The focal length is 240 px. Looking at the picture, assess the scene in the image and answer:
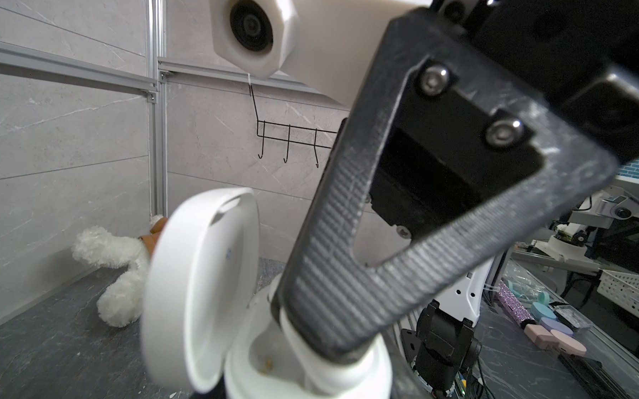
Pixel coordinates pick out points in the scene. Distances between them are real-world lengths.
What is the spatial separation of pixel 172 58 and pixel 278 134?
1.147 feet

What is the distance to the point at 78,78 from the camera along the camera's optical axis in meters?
0.470

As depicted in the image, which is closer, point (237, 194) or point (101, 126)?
point (237, 194)

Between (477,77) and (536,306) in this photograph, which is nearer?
(477,77)

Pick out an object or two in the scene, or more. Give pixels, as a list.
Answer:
- white charging case (303,397)

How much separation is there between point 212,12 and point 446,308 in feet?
1.436

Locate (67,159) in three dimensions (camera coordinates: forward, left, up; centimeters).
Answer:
(47.7, 52.9, 7.7)

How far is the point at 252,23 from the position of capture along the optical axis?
93 mm

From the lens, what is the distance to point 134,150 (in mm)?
637

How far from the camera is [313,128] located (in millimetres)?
656

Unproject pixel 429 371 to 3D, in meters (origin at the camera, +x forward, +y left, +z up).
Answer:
(0.419, -0.186, -0.272)

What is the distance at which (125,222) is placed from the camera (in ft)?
2.126

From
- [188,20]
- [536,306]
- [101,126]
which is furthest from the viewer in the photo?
[536,306]

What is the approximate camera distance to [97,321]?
0.431 metres

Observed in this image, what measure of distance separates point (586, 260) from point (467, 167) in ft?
4.637

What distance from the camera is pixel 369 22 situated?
0.291 ft

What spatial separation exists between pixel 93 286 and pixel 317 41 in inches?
26.50

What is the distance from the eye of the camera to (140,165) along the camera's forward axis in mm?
667
